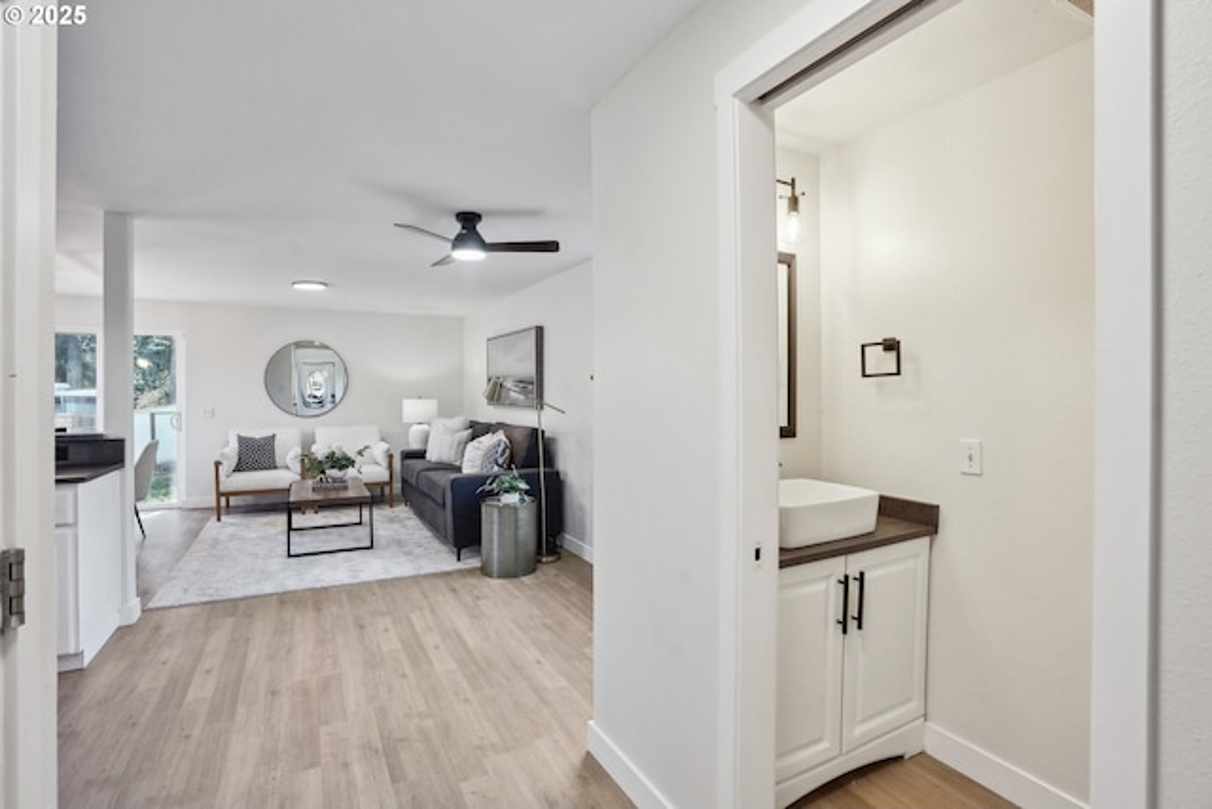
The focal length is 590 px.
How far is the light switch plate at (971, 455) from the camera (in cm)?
200.4
